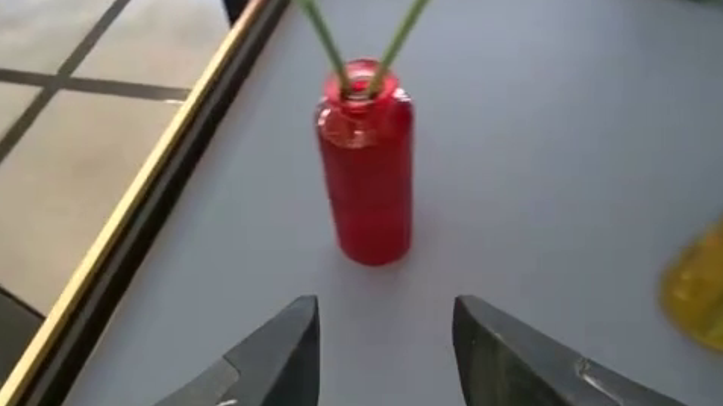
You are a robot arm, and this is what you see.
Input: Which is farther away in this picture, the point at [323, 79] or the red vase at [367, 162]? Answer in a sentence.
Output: The point at [323, 79] is further.
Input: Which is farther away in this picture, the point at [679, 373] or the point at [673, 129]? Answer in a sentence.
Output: The point at [673, 129] is further.
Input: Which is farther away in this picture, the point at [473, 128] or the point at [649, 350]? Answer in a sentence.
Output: The point at [473, 128] is further.
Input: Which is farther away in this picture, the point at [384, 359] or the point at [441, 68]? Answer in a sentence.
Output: The point at [441, 68] is further.
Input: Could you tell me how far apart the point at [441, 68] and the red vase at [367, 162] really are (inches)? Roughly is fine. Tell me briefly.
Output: Just about 9 inches.
